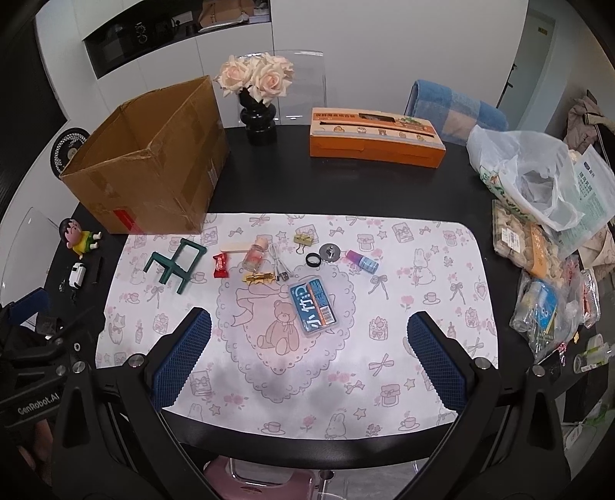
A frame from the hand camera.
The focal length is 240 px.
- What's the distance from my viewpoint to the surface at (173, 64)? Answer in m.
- Approximately 0.880 m.
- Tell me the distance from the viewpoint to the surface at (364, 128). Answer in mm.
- Approximately 514 mm.
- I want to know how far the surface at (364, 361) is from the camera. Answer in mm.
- Approximately 331 mm.
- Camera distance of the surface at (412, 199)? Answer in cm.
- Approximately 49.1 cm.
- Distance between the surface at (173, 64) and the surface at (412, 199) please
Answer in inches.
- Approximately 55.3 in.
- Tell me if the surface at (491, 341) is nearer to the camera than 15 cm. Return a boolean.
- False
